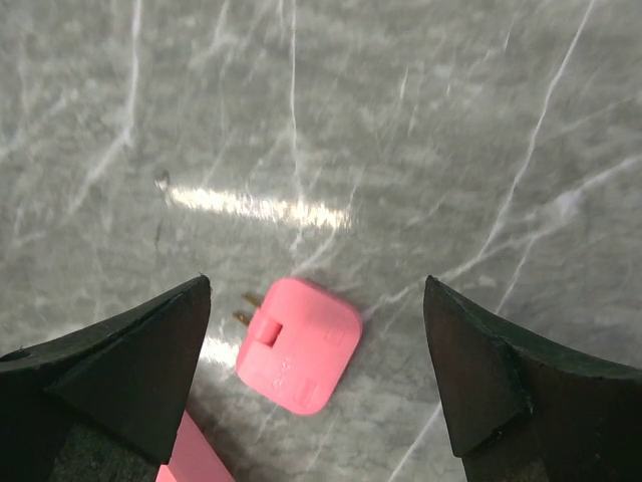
Let me know the depth of the plug at (299, 344). around 8.3 inches
Let me know the depth of the marble table at (421, 131). around 8.6 inches
Let me know the depth of the pink block at (196, 457). around 8.2 inches
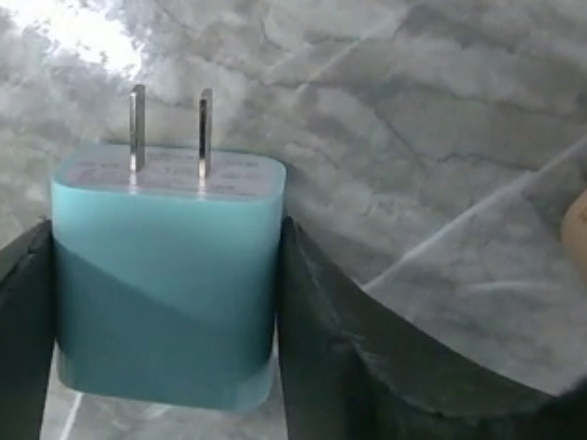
Let me know the depth of point (78, 414). around 7.0 inches
Let me know the depth of point (53, 437). around 7.1 inches
Let me know the depth of point (53, 6). around 5.5 inches
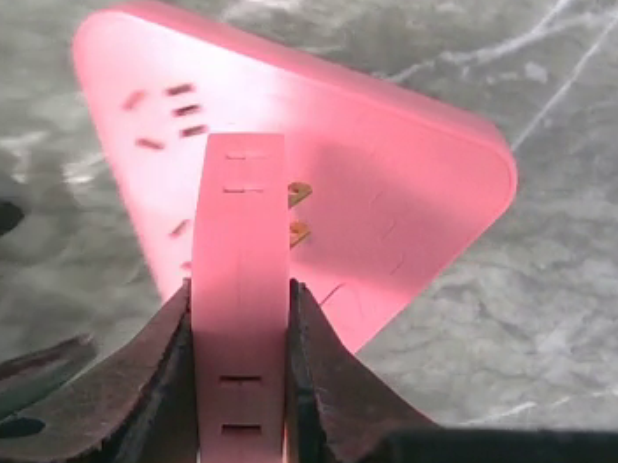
Let me know the depth of point (28, 23). around 8.6 inches
Let me know the depth of point (153, 127). around 8.0 inches
Let me know the depth of the pink block-shaped plug at (241, 253). around 4.5 inches
